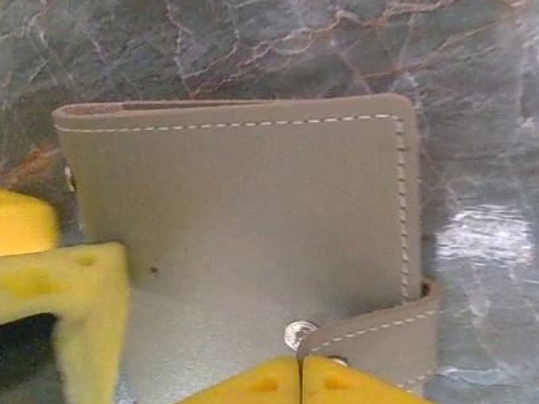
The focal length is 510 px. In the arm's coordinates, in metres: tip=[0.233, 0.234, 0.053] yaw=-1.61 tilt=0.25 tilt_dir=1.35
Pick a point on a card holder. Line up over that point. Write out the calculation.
Card holder: at (246, 209)
Where the gripper would land: (324, 323)
Error right in the image ~ -0.017 m
Error up in the image ~ 0.024 m
Image right, in the arm's axes = (cos(yaw), sin(yaw)) = (cos(-1.61), sin(-1.61)) = (-0.039, -0.999)
Image up, in the arm's axes = (-sin(yaw), cos(yaw)) = (0.999, -0.039)
Move = error right * image right + error up * image up = -0.017 * (-0.039, -0.999) + 0.024 * (0.999, -0.039) = (0.025, 0.016) m
Goal = tip + move = (0.233, 0.234) + (0.025, 0.016) = (0.258, 0.250) m
Length of the move = sqrt(0.025**2 + 0.016**2) = 0.030 m
Lined up to begin with (within 0.02 m)? 0.030 >= 0.02, so no
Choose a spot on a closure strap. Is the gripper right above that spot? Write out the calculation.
Closure strap: at (382, 331)
Where the gripper would land: (324, 323)
Error right in the image ~ 0.012 m
Error up in the image ~ 0.002 m
Image right, in the arm's axes = (cos(yaw), sin(yaw)) = (cos(-1.61), sin(-1.61)) = (-0.039, -0.999)
Image up, in the arm's axes = (-sin(yaw), cos(yaw)) = (0.999, -0.039)
Move = error right * image right + error up * image up = 0.012 * (-0.039, -0.999) + 0.002 * (0.999, -0.039) = (0.002, -0.012) m
Goal = tip + move = (0.233, 0.234) + (0.002, -0.012) = (0.235, 0.222) m
Length of the move = sqrt(0.002**2 + (-0.012)**2) = 0.012 m
Lined up (within 0.02 m)? 0.012 < 0.02, so yes
